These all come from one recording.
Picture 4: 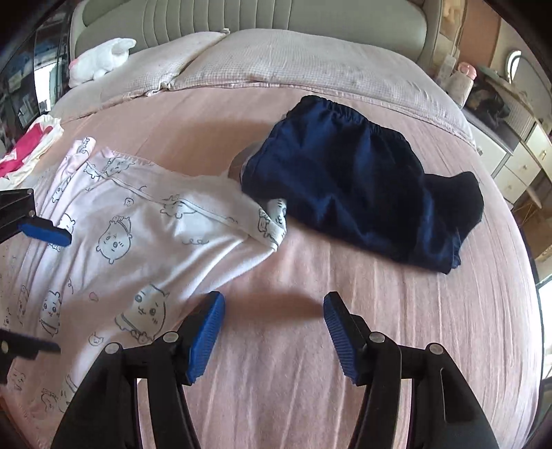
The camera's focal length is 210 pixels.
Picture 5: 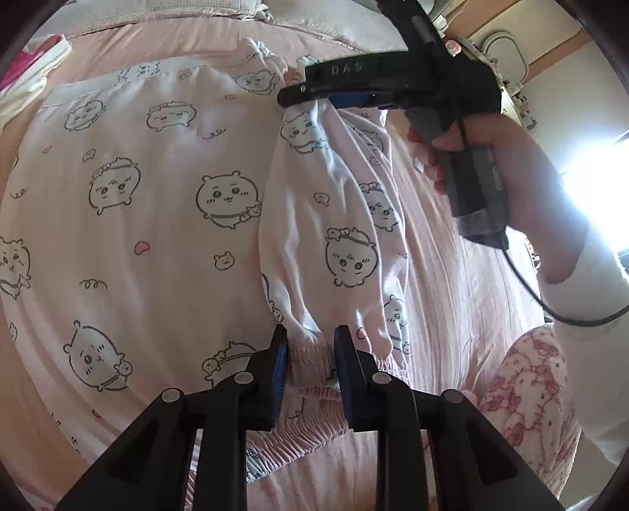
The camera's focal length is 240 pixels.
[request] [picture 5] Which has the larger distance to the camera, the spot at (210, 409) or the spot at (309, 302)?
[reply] the spot at (309, 302)
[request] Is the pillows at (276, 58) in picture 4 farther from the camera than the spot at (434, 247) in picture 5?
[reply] yes
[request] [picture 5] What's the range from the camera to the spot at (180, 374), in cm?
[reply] 10.3 cm
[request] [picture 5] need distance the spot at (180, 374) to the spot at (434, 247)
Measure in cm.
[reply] 25.8 cm
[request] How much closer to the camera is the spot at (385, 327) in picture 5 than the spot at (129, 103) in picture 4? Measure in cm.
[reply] 16.2 cm
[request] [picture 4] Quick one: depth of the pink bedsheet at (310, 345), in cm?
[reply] 11.3 cm
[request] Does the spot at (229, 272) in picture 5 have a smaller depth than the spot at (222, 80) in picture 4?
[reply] yes
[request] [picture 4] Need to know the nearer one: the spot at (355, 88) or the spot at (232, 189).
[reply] the spot at (232, 189)
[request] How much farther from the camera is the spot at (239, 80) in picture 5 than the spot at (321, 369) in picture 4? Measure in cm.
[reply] 6.6 cm
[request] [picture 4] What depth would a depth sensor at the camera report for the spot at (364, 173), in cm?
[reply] 15.9 cm
